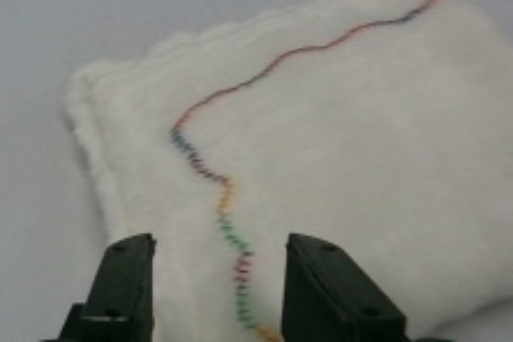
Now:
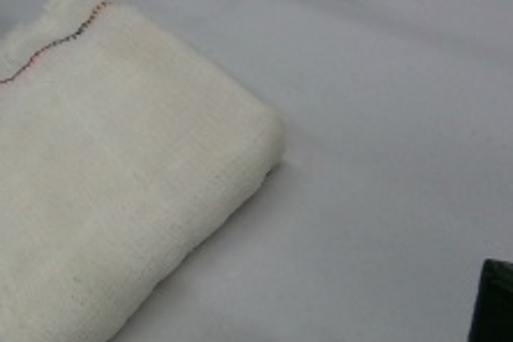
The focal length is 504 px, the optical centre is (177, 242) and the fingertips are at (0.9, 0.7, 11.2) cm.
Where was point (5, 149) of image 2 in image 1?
[303, 120]
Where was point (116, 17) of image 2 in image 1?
[455, 15]
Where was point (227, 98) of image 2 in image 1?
out of view
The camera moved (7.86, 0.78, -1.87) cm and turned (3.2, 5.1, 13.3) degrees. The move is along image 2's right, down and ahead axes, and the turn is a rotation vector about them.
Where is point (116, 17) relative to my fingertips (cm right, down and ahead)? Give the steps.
In image 1: (455, 15)
Lens distortion: small
With the camera's turn undone = (455, 15) rotated by (-3.2, -5.1, -13.3) degrees = (342, 7)
Shift in x = 342 - 116 = 226 px
Pixels from centre = 342 - 177 = 165 px
Depth = (focal length * move right - pixels from centre * move ahead) / shift = (504 * 7.86 - 165 * (-1.87)) / 226 = (3961.44 - (-308.55)) / 226 = 4269.99 / 226 = 18.9 cm
Right of the camera = (x - centre x) * depth / focal length = (116 - 177) * 18.9 / 504 = -2.3 cm
Down from the camera = (y - centre y) * depth / focal length = (17 - 242) * 18.9 / 504 = -8.4 cm
Offset = (right, down, depth) - fingertips = (-2.3, -8.4, 18.9) - (0.9, 0.7, 11.2) = (-3.2, -9.1, 7.7) cm
Between the fingers? no
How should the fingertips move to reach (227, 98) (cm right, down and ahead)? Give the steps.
In image 1: out of view, so can't triangulate
Depth ~ 15.9 cm
Right of the camera = (x - centre x) * depth / focal length = (227 - 177) * 15.9 / 504 = 1.6 cm
Down from the camera = (y - centre y) * depth / focal length = (98 - 242) * 15.9 / 504 = -4.5 cm
Offset = (right, down, depth) - fingertips = (1.6, -4.5, 15.9) - (0.9, 0.7, 11.2) = (0.7, -5.2, 4.7) cm
Between the fingers? no
